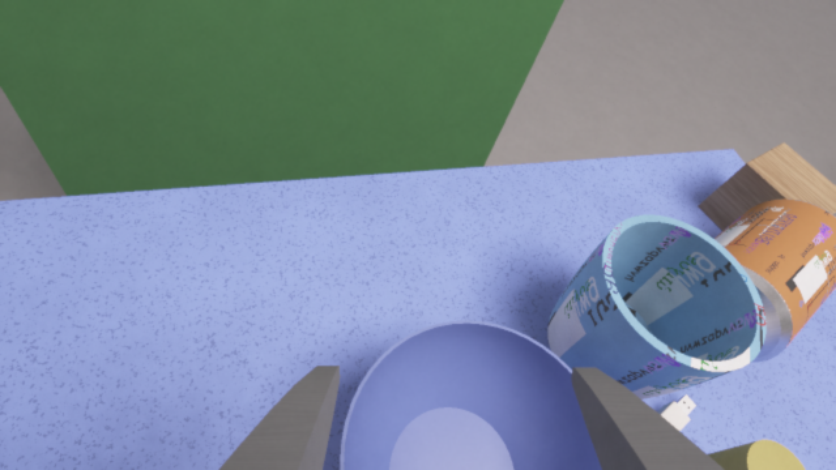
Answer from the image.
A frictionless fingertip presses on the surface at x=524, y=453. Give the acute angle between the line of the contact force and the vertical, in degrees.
47°.
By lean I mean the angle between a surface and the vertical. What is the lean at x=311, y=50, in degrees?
0°.
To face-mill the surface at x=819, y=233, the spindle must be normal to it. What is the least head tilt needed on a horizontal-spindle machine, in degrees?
90°.
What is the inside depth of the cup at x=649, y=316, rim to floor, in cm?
7.5cm.
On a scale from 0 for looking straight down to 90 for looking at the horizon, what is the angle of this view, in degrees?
36°.
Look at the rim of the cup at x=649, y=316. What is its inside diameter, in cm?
8.1cm.
